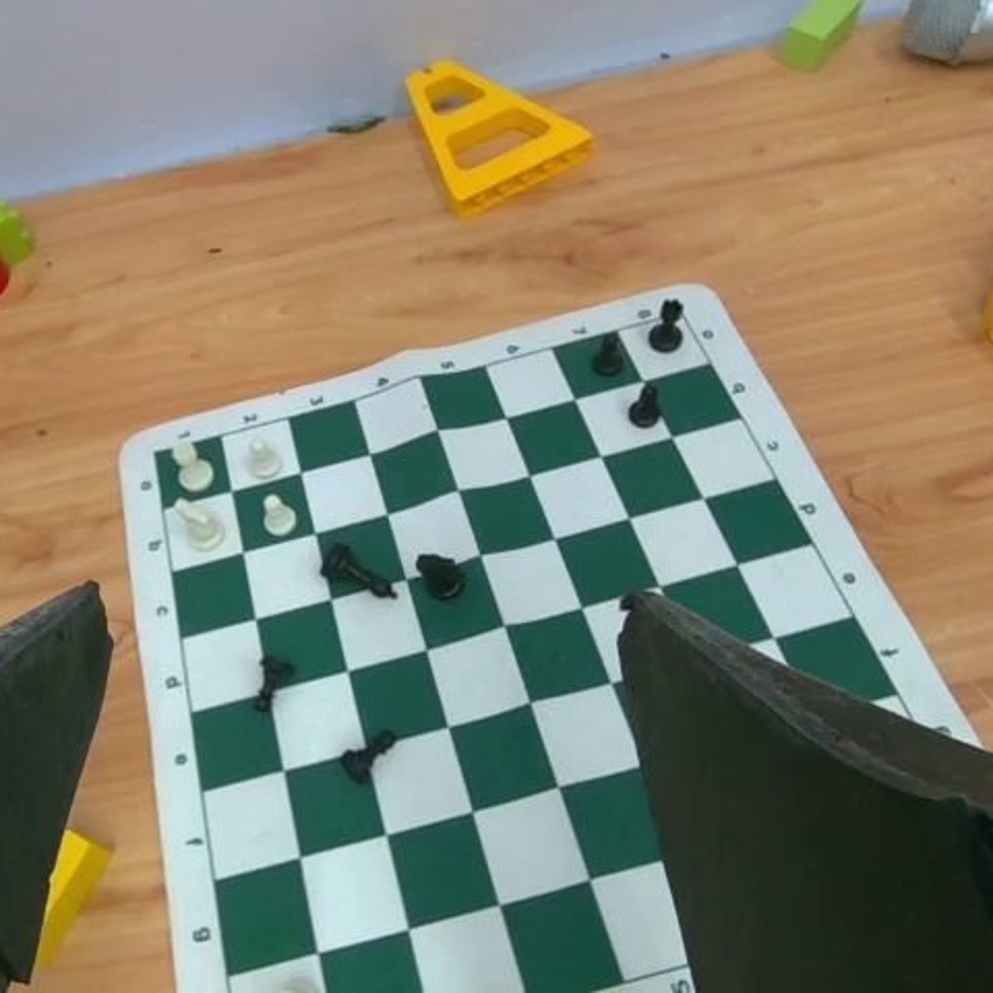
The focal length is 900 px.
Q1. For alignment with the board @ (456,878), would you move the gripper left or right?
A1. right

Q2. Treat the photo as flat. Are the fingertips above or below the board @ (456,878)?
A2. above

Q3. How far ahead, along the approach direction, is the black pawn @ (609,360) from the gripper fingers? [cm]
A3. around 27.2 cm

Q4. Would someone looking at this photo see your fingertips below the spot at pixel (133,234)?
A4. yes

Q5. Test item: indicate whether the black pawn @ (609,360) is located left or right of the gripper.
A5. right

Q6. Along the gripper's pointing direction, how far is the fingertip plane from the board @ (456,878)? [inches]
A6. around 1.1 in

